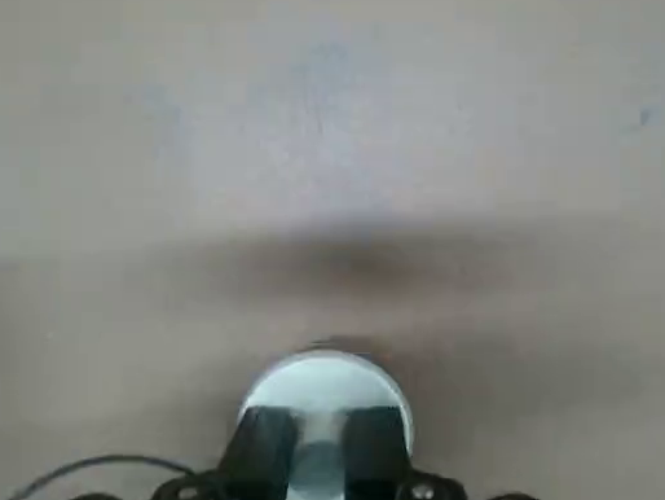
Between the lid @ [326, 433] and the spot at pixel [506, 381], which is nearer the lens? the lid @ [326, 433]
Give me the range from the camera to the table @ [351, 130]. roughly 19.7 centimeters
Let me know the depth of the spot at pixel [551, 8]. roughly 18.8 centimeters
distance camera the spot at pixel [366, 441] roughly 13.2 centimeters
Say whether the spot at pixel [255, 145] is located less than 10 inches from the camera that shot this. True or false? true
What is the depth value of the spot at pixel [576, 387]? roughly 20.2 centimeters
